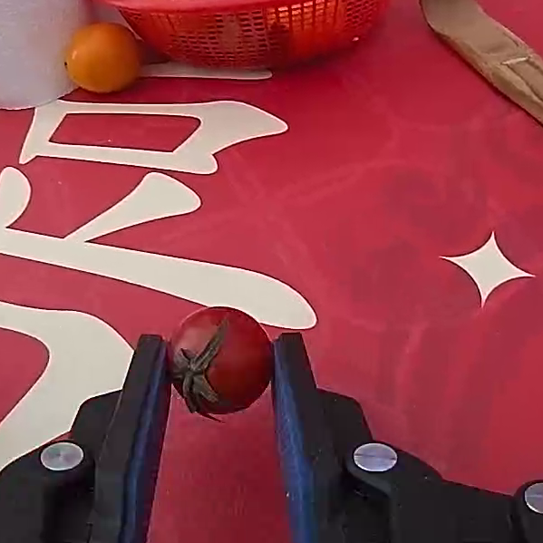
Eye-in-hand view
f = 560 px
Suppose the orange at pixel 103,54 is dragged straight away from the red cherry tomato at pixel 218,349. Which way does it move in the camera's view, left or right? left
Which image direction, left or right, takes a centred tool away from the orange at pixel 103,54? right
